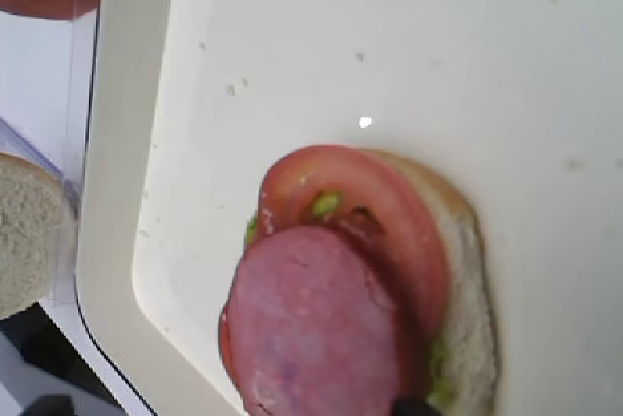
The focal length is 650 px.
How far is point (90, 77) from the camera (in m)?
0.242
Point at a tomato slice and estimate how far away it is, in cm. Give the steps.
Position in the image: (379, 210)
Endpoints: (269, 169), (448, 277)
Size in the image = √((448 − 269)² + (277 − 169)²) = 209 px
Real size ≈ 5.4 cm
Depth = focal length × real size ÷ size in the image = 650 × 5.4 ÷ 209 = 16.8 cm
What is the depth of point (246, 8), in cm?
20.7
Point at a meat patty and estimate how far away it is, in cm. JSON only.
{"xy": [319, 340], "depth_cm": 16.2}
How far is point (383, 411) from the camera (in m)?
0.153
